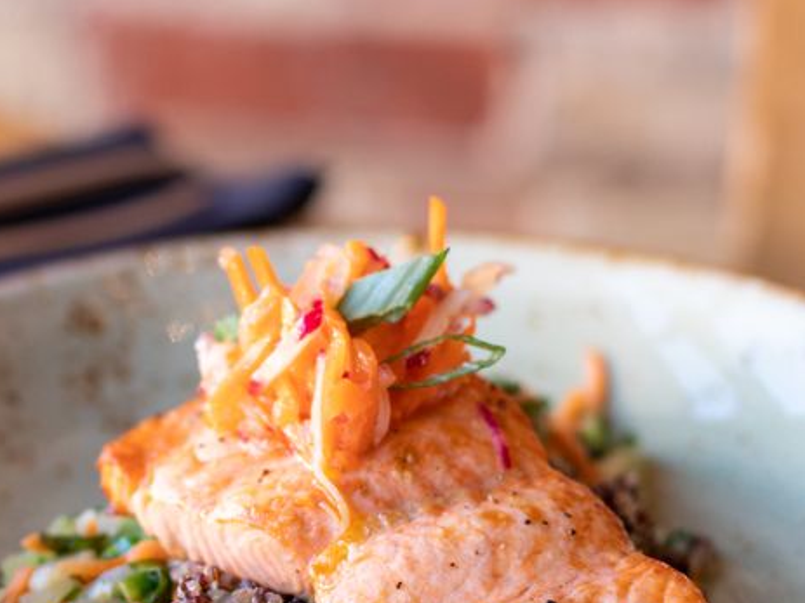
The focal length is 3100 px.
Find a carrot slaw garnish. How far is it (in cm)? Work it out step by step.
Position in the image: (343, 350)
Opposite edges: (204, 412), (505, 270)
Size in pixels = √((505 - 204)² + (412 - 270)²) = 333 px
Actual size ≈ 6.6 cm
Depth = focal length × actual size / size in pixels = 3100 × 6.6 / 333 = 61.4 cm
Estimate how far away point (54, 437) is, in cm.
71.0
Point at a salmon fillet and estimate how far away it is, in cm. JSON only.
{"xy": [454, 586], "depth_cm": 59.1}
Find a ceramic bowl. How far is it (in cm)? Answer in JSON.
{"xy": [705, 383], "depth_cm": 68.8}
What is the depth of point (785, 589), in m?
0.639
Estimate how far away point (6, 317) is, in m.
0.712
